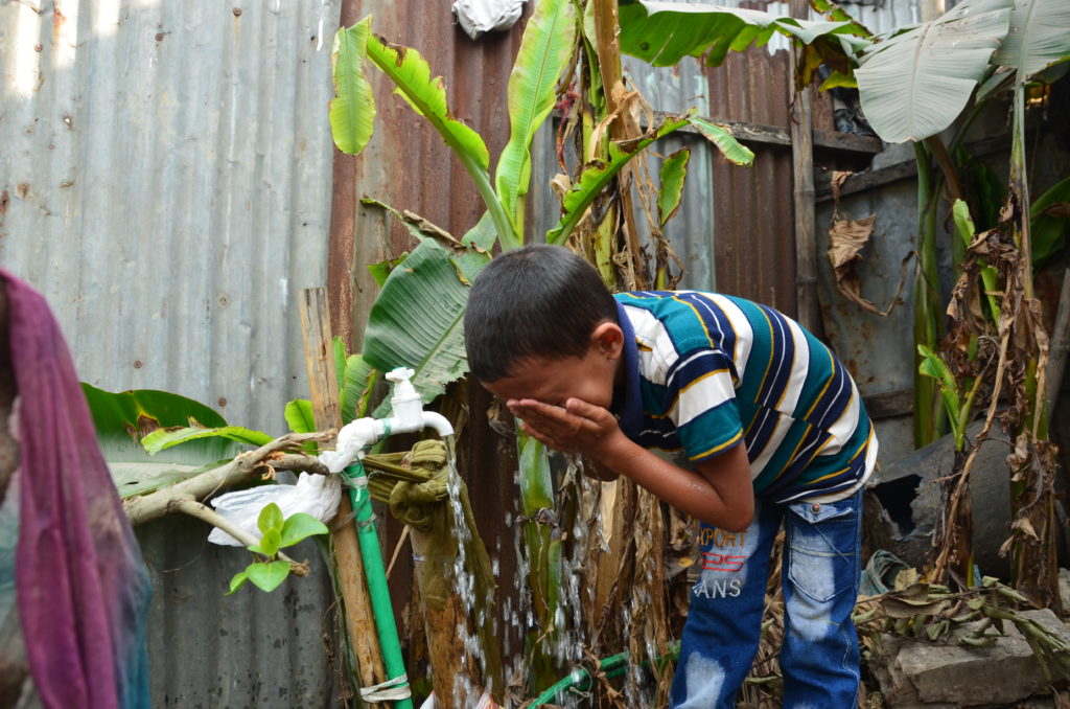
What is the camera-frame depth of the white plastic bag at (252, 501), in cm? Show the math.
Edges: (209, 534), (341, 498)
Actual size across the view ≈ 34.8 cm
Size in the image = √((341 − 209)² + (534 − 498)²) = 137 px
Focal length ≈ 900 px
Depth = focal length × actual size / size in the image = 900 × 34.8 / 137 = 228.6 cm
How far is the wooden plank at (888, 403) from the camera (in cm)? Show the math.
Edges: (866, 408), (913, 400)
Actual size across the view ≈ 23.1 cm
Size in the image = √((913 − 866)² + (408 − 400)²) = 48 px
Depth = focal length × actual size / size in the image = 900 × 23.1 / 48 = 433.1 cm
